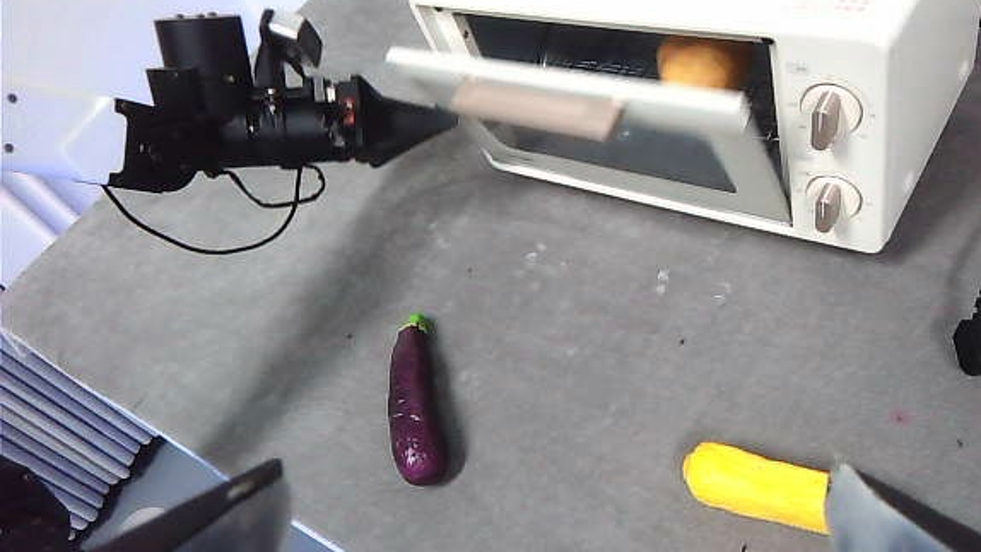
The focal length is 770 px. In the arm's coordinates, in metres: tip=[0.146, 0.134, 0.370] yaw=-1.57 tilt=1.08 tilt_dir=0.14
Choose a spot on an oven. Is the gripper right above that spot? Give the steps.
Oven: at (855, 9)
Going straight down, the gripper lands: below the image
Gap right in the image ≈ 0.131 m
Gap up in the image ≈ 0.342 m
Image right, in the arm's axes = (cos(yaw), sin(yaw)) = (cos(-1.57), sin(-1.57)) = (0.001, -1.000)
Image up, in the arm's axes = (-sin(yaw), cos(yaw)) = (1.000, 0.001)
Move = gap right · image right + gap up · image up = 0.131 · (0.001, -1.000) + 0.342 · (1.000, 0.001) = (0.342, -0.131) m
Goal = tip + move = (0.146, 0.134) + (0.342, -0.131) = (0.488, 0.003) m
Length of the move = √(0.342² + (-0.131)²) = 0.366 m
Lined up (within 0.02 m)? 0.366 ≥ 0.02, so no
